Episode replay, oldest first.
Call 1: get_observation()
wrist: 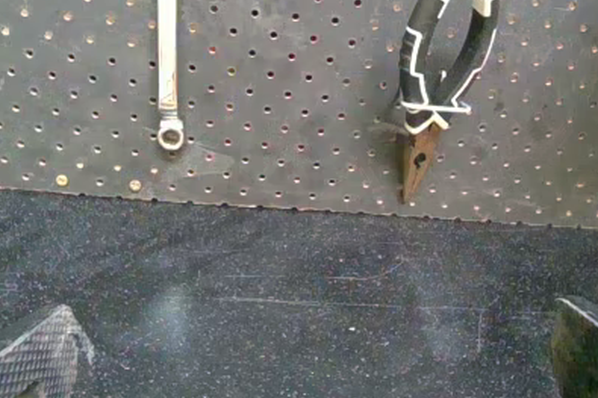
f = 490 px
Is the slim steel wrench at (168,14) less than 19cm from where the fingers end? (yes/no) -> no
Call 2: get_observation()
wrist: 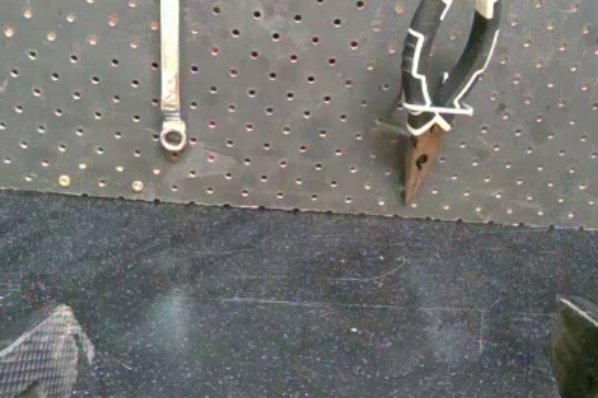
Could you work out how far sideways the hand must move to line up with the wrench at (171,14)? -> left 10cm
